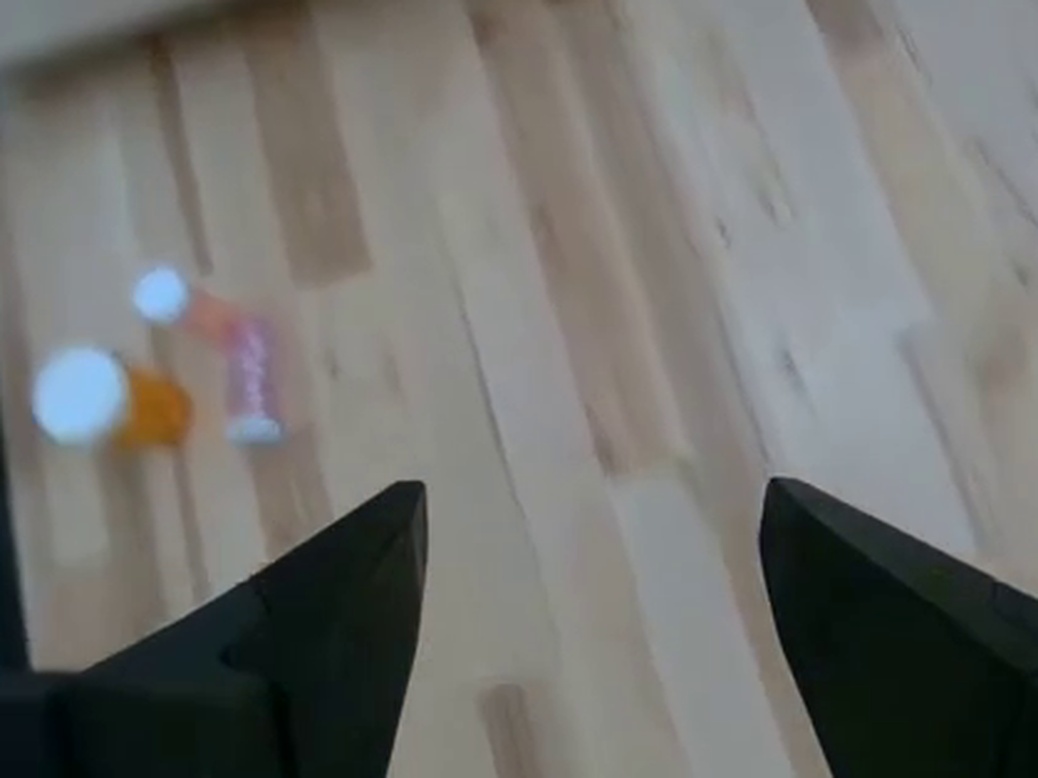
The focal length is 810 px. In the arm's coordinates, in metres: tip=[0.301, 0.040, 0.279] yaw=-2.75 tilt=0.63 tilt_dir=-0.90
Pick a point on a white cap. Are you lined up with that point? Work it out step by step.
White cap: pixel (80, 385)
Spot straight below the gripper: (663, 563)
Error right in the picture ≈ -0.264 m
Error up in the picture ≈ 0.079 m
Picture right, in the arm's axes = (cos(yaw), sin(yaw)) = (cos(-2.75), sin(-2.75)) = (-0.924, -0.382)
Picture up, in the arm's axes = (-sin(yaw), cos(yaw)) = (0.382, -0.924)
Move = error right × picture right + error up × picture up = -0.264 × (-0.924, -0.382) + 0.079 × (0.382, -0.924) = (0.274, 0.028) m
New position = tip + move = (0.301, 0.040) + (0.274, 0.028) = (0.575, 0.068) m
Length of the move = √(0.274² + 0.028²) = 0.275 m
Lined up (within 0.02 m)? 0.275 ≥ 0.02, so no
